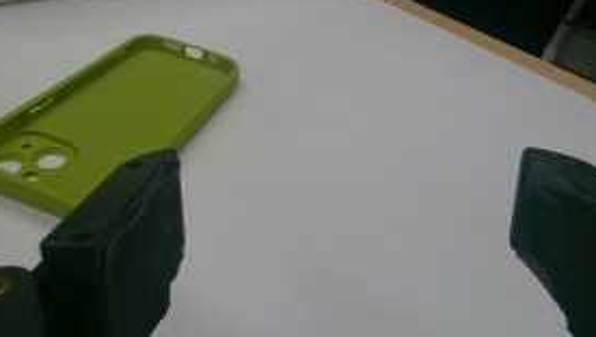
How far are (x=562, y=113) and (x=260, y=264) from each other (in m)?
0.290

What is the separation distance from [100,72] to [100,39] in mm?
54

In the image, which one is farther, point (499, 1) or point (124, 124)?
point (499, 1)

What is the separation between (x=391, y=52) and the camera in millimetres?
389

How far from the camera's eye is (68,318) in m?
0.066

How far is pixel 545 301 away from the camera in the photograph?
0.216 meters

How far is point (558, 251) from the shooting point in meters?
0.085

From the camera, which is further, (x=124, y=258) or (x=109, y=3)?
(x=109, y=3)

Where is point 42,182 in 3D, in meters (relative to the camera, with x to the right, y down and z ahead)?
(-0.113, 0.006, 0.210)

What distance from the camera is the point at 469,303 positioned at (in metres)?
0.207

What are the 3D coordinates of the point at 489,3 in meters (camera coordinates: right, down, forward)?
(0.694, -0.600, 1.661)

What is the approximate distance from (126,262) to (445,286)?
0.173 meters

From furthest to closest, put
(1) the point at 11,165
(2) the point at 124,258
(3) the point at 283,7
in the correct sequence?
(3) the point at 283,7
(1) the point at 11,165
(2) the point at 124,258

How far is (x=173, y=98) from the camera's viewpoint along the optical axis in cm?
27.6

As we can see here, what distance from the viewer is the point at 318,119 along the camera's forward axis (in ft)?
0.963

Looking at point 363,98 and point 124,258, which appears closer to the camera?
point 124,258

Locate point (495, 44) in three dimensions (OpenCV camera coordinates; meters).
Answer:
(0.213, -0.134, 0.495)

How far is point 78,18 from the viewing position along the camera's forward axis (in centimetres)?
33.3

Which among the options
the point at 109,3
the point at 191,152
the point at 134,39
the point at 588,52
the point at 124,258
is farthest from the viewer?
the point at 588,52

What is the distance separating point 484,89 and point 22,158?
0.321 meters

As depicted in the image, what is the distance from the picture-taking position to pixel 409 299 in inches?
7.99

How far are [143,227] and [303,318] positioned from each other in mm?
124

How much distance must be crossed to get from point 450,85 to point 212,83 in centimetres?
18.8
